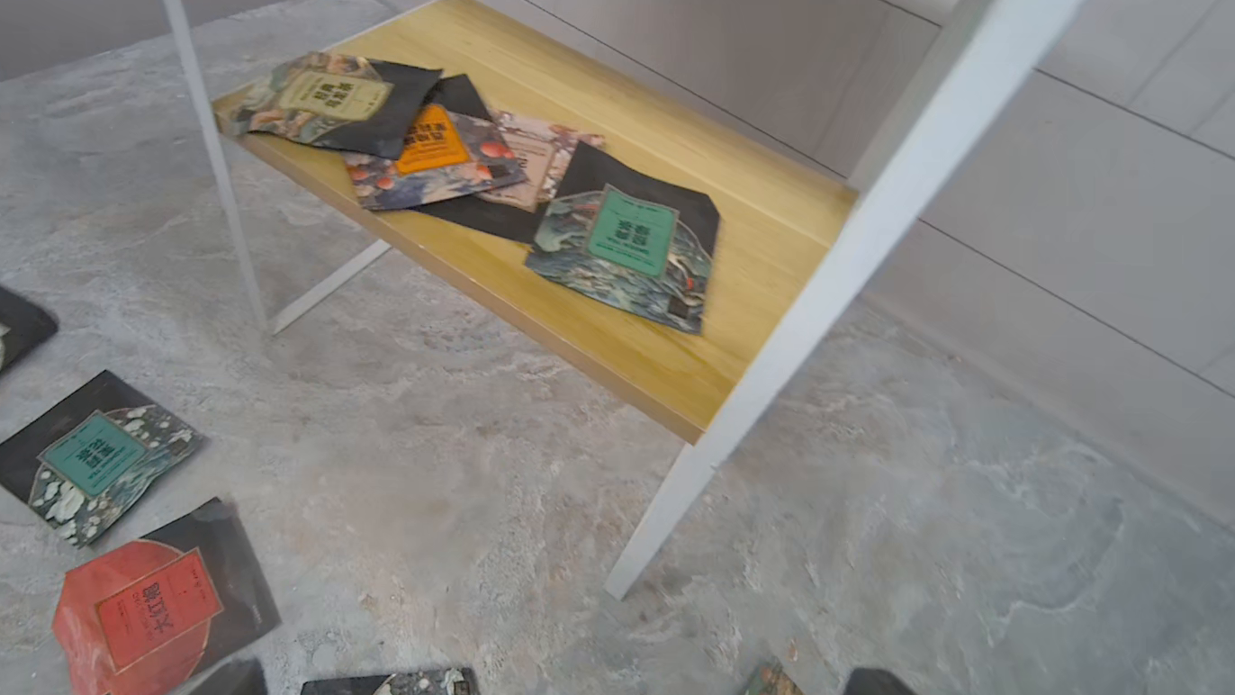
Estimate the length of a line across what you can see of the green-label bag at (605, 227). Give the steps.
Real size ≈ 8.3 cm
Edge pixels: (548, 203), (711, 273)
Size in pixels = √((711 - 548)² + (273 - 203)²) = 177 px
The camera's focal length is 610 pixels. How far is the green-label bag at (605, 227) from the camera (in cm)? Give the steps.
Depth = focal length · real size / size in pixels = 610 · 8.3 / 177 = 28.6 cm
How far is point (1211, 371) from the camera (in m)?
0.43
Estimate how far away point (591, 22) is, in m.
0.60
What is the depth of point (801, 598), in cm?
37.0
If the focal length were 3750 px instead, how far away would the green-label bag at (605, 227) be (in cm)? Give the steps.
Depth = focal length · real size / size in pixels = 3750 · 8.3 / 177 = 175.8 cm
